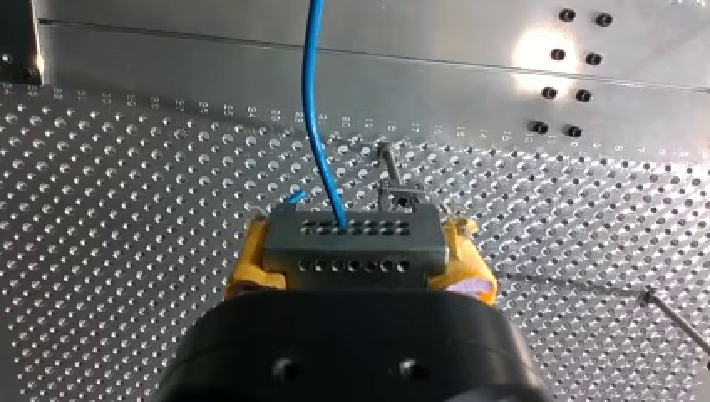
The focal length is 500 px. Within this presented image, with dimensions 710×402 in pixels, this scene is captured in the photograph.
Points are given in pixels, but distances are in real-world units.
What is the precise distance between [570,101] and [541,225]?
0.12m

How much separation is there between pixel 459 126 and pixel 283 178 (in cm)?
16.2

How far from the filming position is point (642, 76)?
419 millimetres

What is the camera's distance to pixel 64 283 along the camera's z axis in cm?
48.4

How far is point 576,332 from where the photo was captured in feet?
1.68

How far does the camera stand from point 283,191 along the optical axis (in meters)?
0.45

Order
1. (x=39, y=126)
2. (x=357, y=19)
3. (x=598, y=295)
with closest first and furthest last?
(x=357, y=19)
(x=39, y=126)
(x=598, y=295)

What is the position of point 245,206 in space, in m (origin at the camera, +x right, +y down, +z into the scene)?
(-0.099, 0.000, 0.458)

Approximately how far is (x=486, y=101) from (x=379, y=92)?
0.09 meters

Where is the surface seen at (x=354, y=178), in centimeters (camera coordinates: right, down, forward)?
(0.1, -2.6, 44.9)

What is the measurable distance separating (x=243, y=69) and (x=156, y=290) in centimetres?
23.1

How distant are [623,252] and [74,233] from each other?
516 millimetres

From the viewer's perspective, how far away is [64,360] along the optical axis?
517 mm

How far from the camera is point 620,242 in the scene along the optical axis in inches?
18.75

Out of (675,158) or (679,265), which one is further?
(679,265)

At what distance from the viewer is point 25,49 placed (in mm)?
399

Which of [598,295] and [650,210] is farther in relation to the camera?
[598,295]

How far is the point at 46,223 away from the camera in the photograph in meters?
0.46

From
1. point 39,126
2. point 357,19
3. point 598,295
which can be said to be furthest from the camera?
point 598,295

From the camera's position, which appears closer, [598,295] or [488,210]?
[488,210]

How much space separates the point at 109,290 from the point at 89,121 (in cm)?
16.5

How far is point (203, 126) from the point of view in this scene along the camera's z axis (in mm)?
429

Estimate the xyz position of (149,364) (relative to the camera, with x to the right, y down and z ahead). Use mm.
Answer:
(-210, 162, 520)
